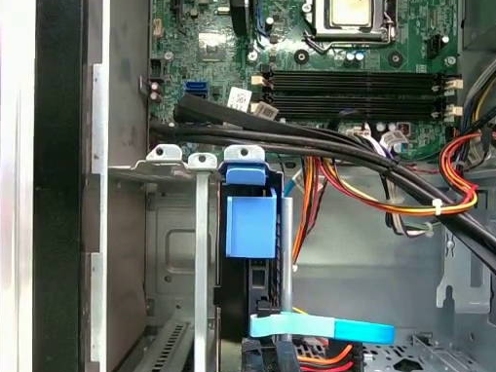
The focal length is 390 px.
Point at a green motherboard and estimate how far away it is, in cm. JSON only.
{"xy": [183, 33], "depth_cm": 30.3}
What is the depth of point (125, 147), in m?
0.25
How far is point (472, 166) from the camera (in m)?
0.30
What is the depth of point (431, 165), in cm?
30.9
